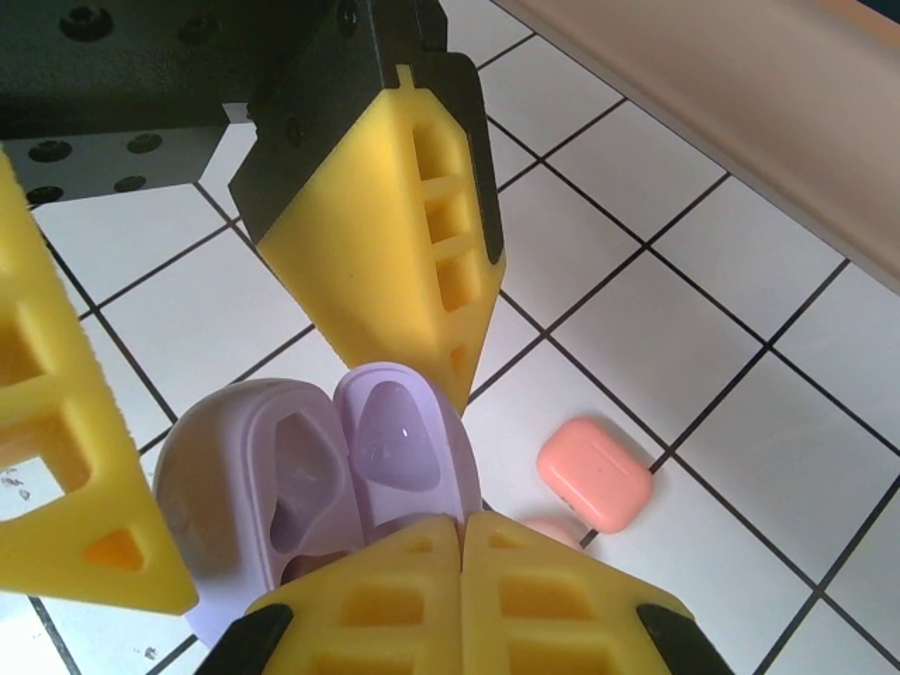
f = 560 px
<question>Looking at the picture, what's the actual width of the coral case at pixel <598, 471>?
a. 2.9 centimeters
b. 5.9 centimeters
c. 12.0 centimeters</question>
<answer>b</answer>
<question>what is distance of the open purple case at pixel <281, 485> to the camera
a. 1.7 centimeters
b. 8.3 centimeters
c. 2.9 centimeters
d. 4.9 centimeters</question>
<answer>b</answer>
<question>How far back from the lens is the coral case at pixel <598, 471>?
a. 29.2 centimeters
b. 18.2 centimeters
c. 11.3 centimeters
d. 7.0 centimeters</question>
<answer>a</answer>
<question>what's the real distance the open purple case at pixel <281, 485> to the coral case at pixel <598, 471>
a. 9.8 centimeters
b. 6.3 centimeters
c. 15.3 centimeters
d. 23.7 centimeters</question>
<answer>d</answer>
